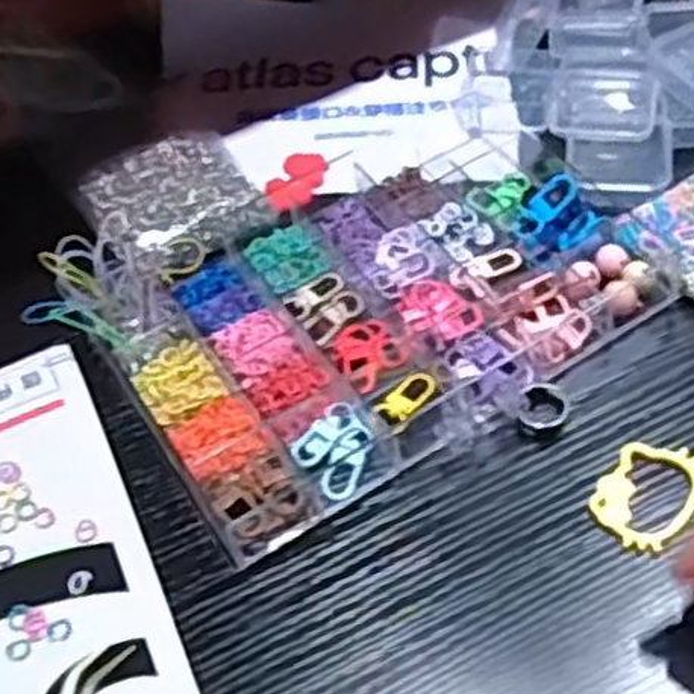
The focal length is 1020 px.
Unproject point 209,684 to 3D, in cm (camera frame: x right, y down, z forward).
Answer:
(-4.5, 11.1, 33.7)

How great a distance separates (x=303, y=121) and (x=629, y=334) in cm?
19.8

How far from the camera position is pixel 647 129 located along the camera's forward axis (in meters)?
0.451

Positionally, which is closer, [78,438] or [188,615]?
[188,615]

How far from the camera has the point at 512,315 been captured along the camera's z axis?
41.3 cm

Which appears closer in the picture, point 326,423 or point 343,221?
point 326,423

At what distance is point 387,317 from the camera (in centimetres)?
42.3

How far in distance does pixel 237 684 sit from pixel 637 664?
0.132 meters

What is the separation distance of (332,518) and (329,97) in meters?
0.241

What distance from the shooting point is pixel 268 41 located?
0.548m

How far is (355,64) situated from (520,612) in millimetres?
308

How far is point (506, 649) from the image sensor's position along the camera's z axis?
0.336m

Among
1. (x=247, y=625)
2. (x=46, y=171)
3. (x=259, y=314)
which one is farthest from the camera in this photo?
(x=46, y=171)

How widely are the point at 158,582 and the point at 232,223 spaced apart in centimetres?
16.9

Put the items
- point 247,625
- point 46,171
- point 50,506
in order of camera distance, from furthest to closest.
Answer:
1. point 46,171
2. point 50,506
3. point 247,625

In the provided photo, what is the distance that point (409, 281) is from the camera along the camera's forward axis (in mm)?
427

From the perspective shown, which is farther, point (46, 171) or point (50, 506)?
point (46, 171)

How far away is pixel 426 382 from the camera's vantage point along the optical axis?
399 mm

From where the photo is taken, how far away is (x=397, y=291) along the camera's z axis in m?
0.421

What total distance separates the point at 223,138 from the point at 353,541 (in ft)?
0.746

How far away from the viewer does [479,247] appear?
441 millimetres

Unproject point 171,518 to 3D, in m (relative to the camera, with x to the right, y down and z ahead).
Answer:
(-0.065, 0.064, 0.381)

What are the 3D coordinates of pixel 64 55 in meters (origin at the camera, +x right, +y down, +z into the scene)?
(-0.140, -0.145, 0.527)
